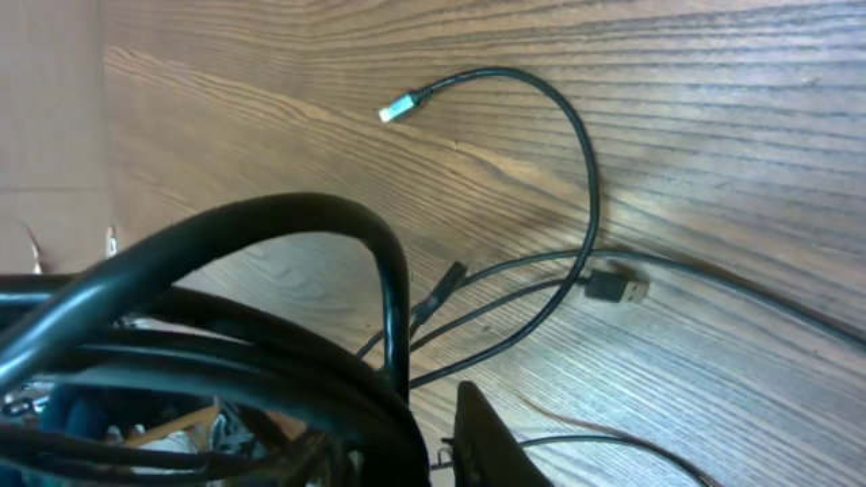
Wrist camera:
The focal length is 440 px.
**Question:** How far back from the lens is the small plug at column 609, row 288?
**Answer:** Close to 24 centimeters.

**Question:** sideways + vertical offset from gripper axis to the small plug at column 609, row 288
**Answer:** Shift 10 centimeters right and 5 centimeters down.

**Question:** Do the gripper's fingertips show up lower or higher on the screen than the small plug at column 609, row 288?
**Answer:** The gripper's fingertips are lower in the picture.

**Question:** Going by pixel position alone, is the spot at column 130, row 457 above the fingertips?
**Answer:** No.

